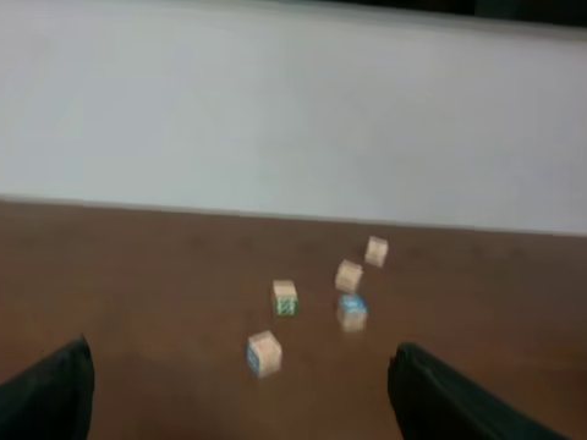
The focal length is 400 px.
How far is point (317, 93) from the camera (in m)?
0.658
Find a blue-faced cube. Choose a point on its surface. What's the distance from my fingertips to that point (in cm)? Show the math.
Where the fingertips would meet: pixel (238, 361), depth ≈ 9.5 cm
Blue-faced cube: pixel (284, 292), depth ≈ 54.4 cm
Ahead = object depth - fingertip depth = 54.4 - 9.5 = 44.9 cm
Right of the fingertips ≈ 5.9 cm
Down from the fingertips ≈ 6.4 cm
Total distance = √(ahead² + right² + down²) = √(44.9² + 5.9² + 6.4²) = 45.7 cm
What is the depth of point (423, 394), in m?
0.077
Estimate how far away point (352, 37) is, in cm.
61.5
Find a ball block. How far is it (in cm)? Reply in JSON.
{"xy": [350, 269], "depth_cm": 60.2}
